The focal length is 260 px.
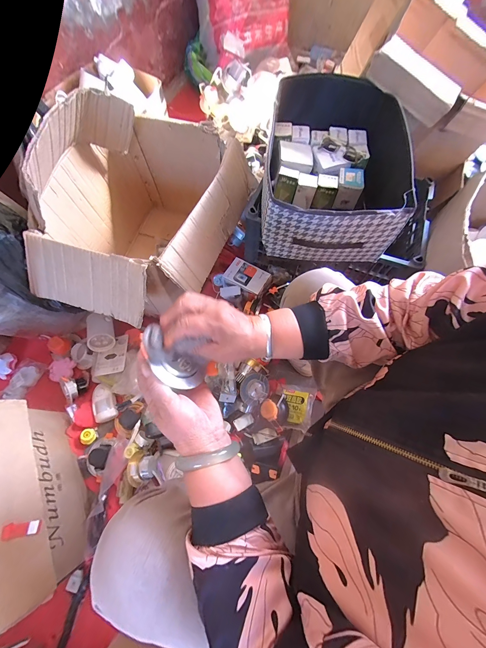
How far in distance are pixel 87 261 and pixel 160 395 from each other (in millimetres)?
443

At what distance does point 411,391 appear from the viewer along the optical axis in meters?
0.23

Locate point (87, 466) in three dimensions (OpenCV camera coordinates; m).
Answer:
(-0.418, 0.382, 0.700)

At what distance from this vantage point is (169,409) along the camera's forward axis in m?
0.28

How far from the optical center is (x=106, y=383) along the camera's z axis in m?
0.77

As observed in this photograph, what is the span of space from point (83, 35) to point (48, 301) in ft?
3.69

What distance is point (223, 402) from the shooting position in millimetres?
709

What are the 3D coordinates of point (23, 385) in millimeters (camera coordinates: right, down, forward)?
(-661, 185, 787)

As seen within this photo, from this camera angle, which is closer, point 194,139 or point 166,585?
point 166,585

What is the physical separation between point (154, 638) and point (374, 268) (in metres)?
0.81

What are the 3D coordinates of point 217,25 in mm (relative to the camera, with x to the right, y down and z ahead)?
(-127, -1477, 1291)

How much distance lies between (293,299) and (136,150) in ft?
2.72

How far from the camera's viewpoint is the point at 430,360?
252mm

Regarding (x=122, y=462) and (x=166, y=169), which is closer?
(x=122, y=462)

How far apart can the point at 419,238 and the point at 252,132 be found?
0.86 m

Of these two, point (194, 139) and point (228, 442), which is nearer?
point (228, 442)

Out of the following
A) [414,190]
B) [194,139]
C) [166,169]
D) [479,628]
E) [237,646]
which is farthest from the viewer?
[166,169]

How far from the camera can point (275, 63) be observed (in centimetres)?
117.4

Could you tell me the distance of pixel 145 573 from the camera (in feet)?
0.86

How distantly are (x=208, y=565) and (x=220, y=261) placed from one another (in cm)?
89.5

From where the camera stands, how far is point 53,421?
660 millimetres

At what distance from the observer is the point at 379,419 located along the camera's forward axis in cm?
23.3

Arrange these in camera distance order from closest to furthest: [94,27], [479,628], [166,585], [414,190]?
[479,628]
[166,585]
[414,190]
[94,27]
